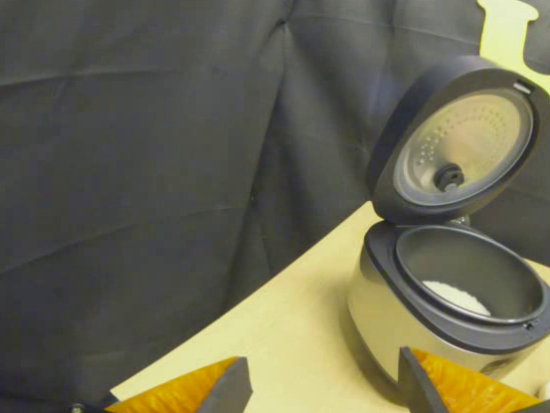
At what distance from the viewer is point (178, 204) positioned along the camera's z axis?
0.807 m

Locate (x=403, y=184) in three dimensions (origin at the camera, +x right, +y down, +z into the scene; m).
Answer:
(0.159, -0.032, 0.372)

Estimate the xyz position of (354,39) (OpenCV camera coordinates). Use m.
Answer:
(0.207, -0.543, 0.768)

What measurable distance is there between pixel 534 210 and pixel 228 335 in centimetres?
82.3

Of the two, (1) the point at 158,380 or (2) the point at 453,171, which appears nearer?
(1) the point at 158,380

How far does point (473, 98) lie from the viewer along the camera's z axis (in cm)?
27.4

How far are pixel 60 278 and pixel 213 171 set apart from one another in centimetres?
51.4

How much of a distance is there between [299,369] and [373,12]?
96.9cm

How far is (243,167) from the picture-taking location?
92.5 cm

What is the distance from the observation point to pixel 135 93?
615mm

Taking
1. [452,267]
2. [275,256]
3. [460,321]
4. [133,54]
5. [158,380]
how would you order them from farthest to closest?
[275,256] > [133,54] > [452,267] > [158,380] > [460,321]

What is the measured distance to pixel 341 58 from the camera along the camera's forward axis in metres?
0.805

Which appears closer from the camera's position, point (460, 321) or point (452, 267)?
point (460, 321)

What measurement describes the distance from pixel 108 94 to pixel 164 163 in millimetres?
241

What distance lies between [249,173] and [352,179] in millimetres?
310

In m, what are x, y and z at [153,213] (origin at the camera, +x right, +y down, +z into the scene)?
(-0.307, 0.019, 0.759)

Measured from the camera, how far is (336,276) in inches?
22.19

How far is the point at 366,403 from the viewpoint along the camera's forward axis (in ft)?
1.005

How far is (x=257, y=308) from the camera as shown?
0.467 m

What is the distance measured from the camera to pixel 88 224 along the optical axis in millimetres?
633

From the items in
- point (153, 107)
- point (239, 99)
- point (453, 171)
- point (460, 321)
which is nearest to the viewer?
point (460, 321)

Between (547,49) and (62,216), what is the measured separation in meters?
1.251

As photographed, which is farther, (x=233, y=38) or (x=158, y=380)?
(x=233, y=38)
